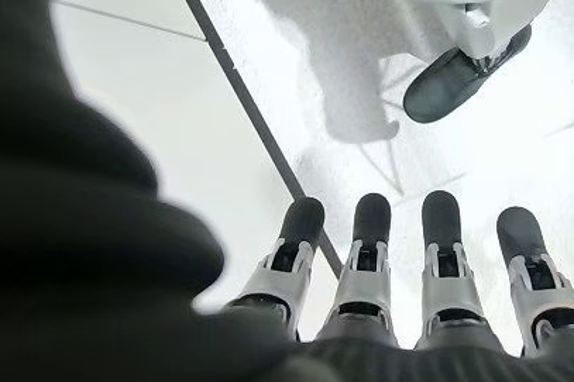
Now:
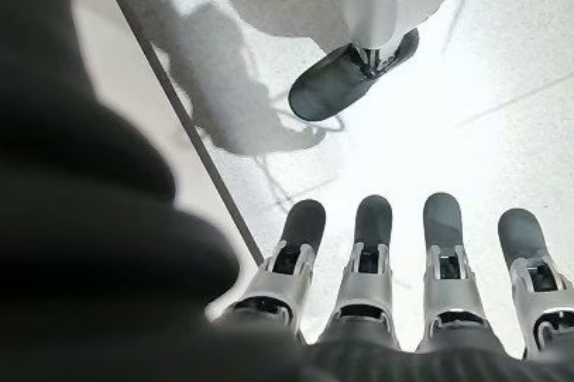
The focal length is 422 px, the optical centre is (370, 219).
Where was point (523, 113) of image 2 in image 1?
out of view
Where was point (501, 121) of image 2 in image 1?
out of view
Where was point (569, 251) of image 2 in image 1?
out of view
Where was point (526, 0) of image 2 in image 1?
out of view
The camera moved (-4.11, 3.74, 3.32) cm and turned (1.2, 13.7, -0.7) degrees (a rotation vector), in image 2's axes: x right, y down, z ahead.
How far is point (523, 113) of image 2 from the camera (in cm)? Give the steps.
Match in image 1: out of view, so can't triangulate
Depth by eye ~ 54.2 cm
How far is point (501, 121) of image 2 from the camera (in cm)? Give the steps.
Match in image 1: out of view, so can't triangulate
Depth by eye ~ 54.3 cm
